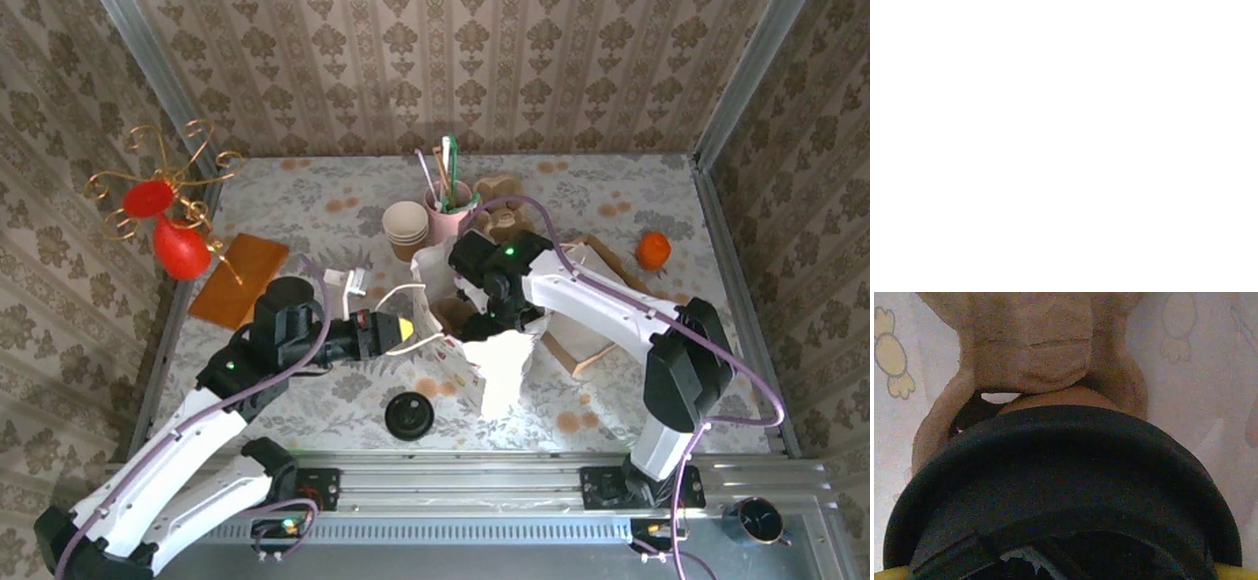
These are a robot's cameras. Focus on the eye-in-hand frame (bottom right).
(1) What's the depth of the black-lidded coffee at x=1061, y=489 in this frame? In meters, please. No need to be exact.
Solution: 0.07 meters
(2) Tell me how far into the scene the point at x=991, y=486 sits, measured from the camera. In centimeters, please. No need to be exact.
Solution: 7 centimeters
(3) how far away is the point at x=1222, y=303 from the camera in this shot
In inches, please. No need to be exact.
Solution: 6 inches
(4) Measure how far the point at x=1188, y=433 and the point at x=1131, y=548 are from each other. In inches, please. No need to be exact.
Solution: 5 inches
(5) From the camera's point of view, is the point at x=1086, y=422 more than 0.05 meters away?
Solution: yes
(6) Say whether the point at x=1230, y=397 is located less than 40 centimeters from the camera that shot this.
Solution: yes
